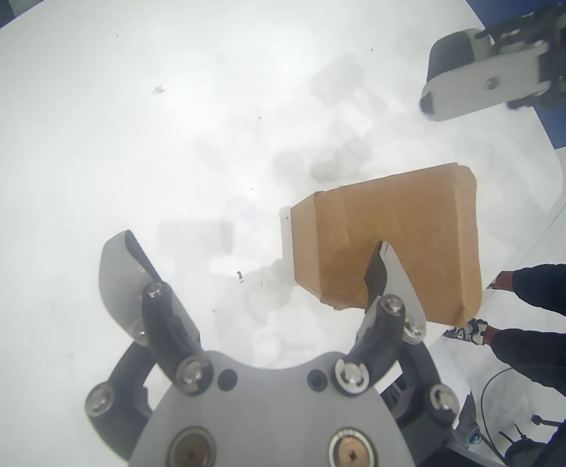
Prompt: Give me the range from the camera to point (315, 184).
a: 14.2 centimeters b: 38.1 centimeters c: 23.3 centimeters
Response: c

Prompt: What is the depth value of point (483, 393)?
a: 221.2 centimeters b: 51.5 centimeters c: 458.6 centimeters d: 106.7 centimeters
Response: d

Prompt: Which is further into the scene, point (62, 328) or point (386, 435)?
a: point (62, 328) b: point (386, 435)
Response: a

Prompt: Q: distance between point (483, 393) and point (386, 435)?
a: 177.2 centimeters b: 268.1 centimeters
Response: a

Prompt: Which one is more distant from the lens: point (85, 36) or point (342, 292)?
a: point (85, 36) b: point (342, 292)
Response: a

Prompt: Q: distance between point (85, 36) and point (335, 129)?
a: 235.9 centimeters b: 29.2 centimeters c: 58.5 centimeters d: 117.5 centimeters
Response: b

